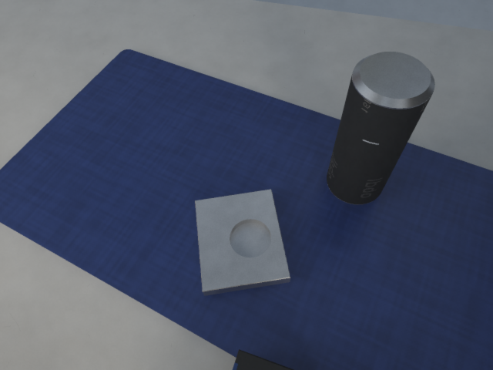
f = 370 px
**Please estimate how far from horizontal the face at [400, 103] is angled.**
around 45 degrees

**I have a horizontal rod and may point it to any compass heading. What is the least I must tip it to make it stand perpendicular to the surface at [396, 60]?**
around 90 degrees

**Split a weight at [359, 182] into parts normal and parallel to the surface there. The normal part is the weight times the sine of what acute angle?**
around 0 degrees

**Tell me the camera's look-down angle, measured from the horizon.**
around 58 degrees

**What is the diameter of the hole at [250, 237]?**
around 0.04 m

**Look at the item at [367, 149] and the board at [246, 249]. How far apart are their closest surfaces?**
around 0.05 m

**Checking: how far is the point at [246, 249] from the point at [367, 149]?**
around 0.13 m

